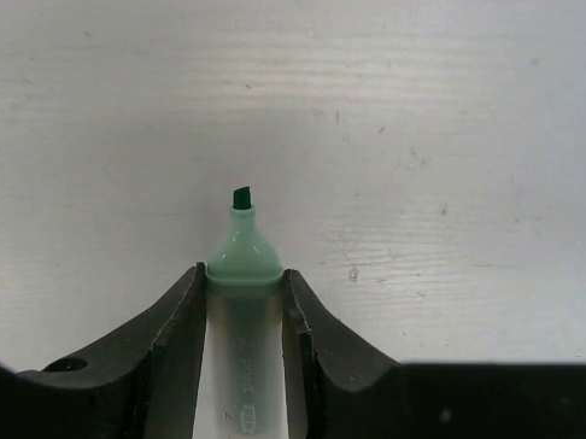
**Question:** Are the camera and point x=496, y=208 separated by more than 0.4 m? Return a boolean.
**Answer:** false

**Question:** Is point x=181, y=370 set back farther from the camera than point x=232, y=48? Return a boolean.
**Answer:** false

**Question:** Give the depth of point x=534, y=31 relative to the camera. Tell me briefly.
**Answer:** Somewhere near 0.196 m.

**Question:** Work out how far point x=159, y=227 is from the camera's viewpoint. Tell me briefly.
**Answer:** 0.204 m.

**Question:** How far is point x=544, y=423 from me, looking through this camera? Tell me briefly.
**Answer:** About 0.032 m from the camera.

